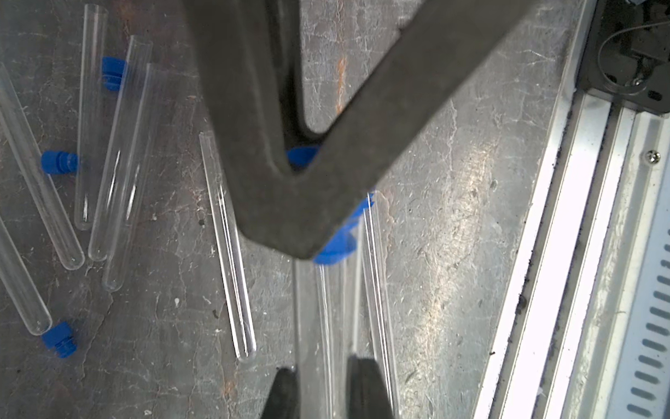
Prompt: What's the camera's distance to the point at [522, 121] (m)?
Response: It's 0.275 m away.

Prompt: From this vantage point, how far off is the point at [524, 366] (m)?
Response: That's 0.270 m.

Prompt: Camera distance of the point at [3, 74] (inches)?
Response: The point at [3, 74] sits about 9.9 in away.

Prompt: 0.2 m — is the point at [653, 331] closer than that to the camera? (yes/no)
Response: no

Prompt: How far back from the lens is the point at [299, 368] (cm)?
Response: Roughly 9.5 cm from the viewpoint.

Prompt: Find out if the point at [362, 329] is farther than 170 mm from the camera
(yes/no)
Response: yes

